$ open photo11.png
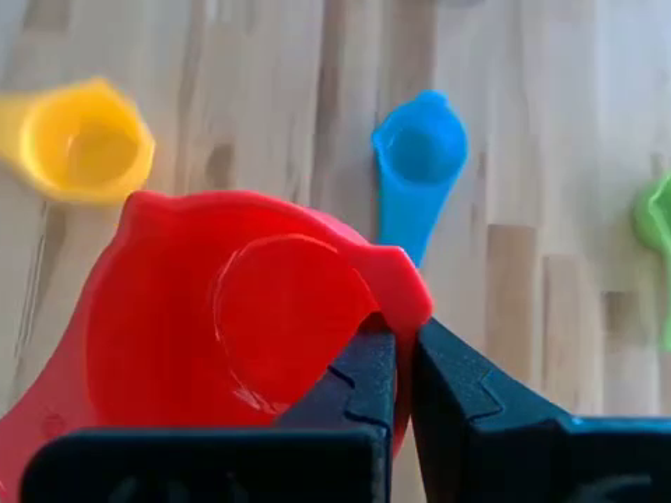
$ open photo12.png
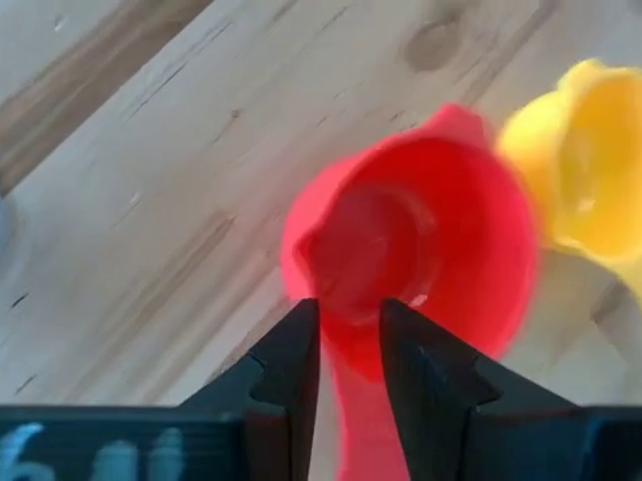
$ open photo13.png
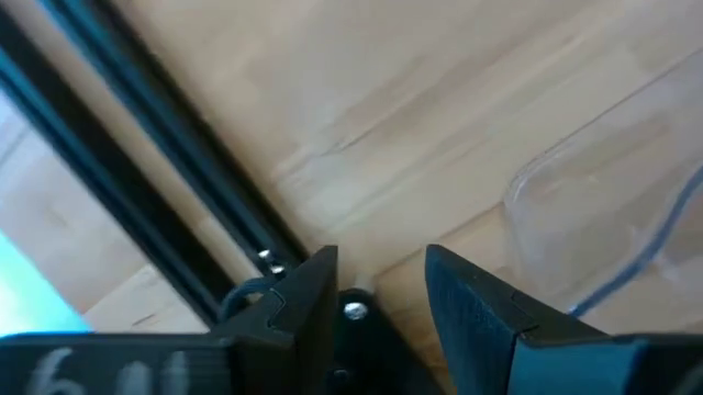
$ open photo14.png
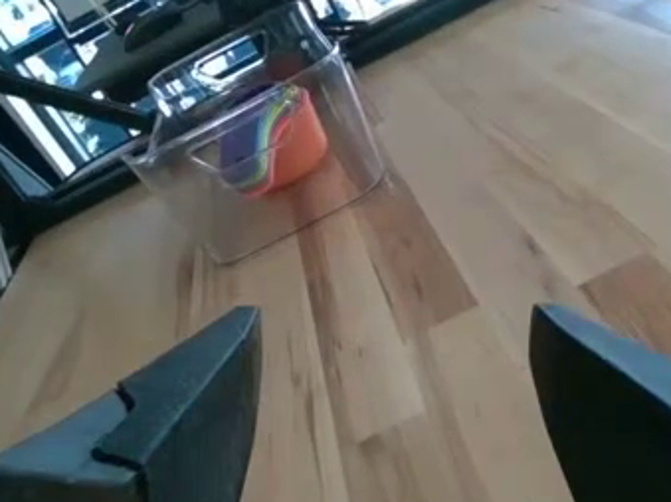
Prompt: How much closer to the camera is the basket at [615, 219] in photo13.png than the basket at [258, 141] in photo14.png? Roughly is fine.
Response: 30 centimetres

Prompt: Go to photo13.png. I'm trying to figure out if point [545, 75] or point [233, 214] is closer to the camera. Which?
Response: Point [545, 75]

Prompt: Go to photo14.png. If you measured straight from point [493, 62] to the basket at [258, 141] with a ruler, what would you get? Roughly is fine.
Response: Approx. 24 centimetres

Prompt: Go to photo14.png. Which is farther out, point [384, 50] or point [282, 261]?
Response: Point [384, 50]

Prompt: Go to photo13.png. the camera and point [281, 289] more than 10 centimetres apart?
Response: Nope

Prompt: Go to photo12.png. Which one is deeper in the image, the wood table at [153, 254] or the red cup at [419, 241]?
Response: The red cup

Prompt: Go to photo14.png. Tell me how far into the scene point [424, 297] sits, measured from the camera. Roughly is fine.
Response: Approx. 35 centimetres

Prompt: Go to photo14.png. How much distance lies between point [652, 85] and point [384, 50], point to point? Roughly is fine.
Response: Approx. 36 centimetres

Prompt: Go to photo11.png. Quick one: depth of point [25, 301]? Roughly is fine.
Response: Approx. 31 centimetres

